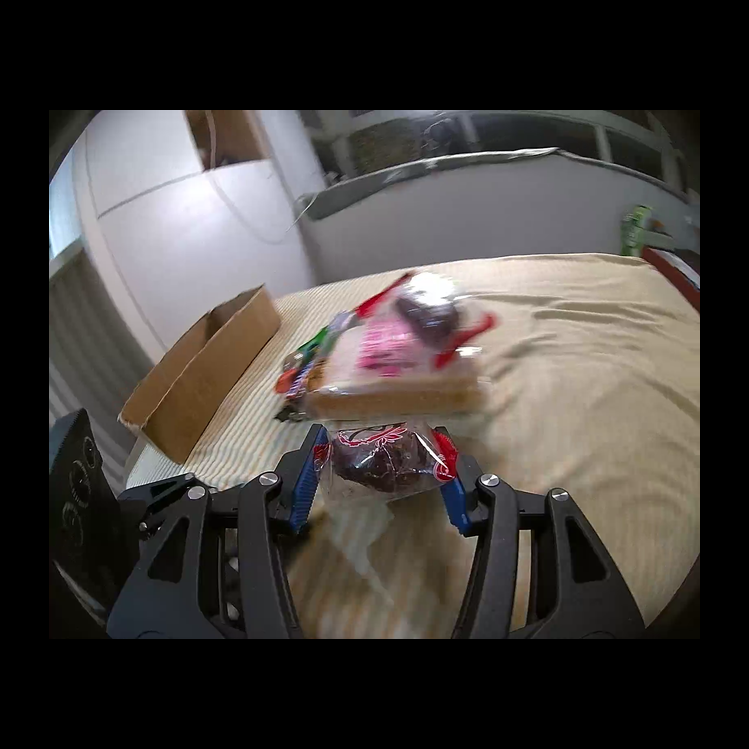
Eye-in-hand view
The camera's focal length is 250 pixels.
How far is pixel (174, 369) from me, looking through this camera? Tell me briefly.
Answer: Somewhere near 299 mm.
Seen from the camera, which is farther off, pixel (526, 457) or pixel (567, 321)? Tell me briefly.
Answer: Pixel (567, 321), I'd say.
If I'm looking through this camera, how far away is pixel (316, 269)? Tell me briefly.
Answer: 819 mm, roughly.
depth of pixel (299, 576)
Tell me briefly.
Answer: Estimated at 93 mm.
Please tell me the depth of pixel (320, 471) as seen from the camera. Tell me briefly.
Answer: Looks like 98 mm.
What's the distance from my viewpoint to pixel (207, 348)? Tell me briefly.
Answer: 215 mm or so.
